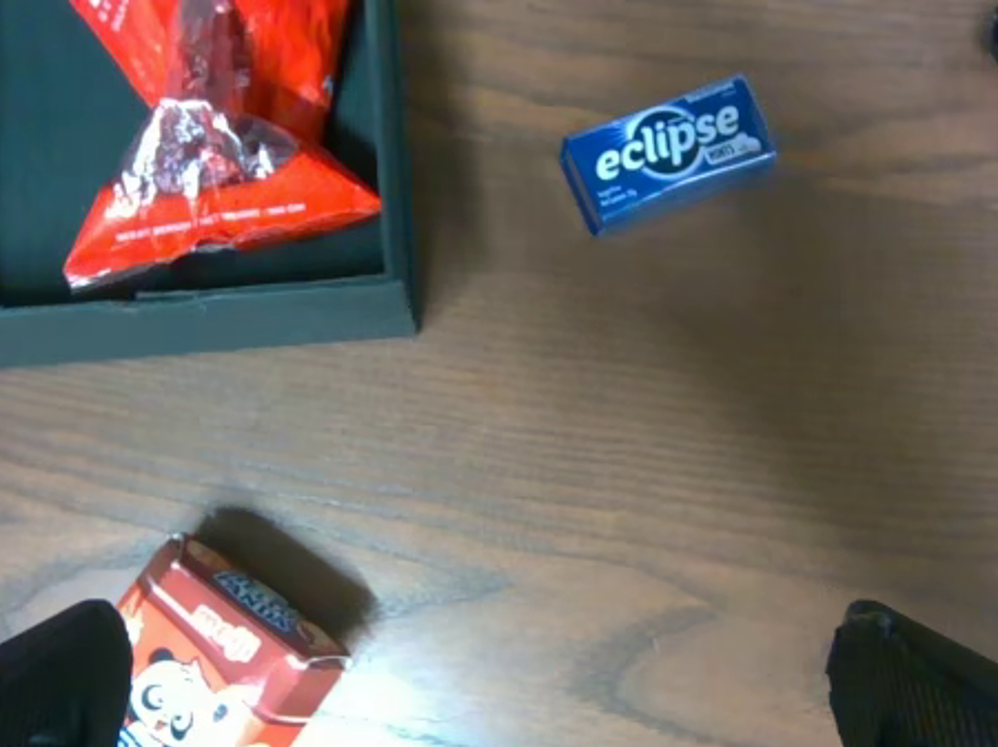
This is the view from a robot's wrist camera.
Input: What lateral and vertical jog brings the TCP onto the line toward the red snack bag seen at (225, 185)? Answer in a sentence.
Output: Getting the TCP in line with the red snack bag seen at (225, 185) takes 8.6 cm to the left and 3.5 cm up.
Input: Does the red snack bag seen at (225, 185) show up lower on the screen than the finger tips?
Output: No.
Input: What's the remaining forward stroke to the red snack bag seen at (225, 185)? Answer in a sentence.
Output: Along the gripper's pointing direction, the red snack bag seen at (225, 185) lies ahead of the fingertips by 17.7 cm.
